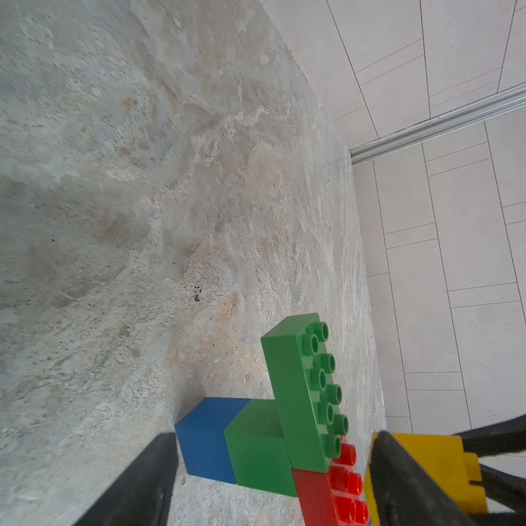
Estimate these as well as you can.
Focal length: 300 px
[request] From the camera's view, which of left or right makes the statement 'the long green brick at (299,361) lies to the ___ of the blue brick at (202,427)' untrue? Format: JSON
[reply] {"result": "left"}
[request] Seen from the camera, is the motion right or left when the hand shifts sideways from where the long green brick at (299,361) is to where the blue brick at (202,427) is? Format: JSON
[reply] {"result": "left"}
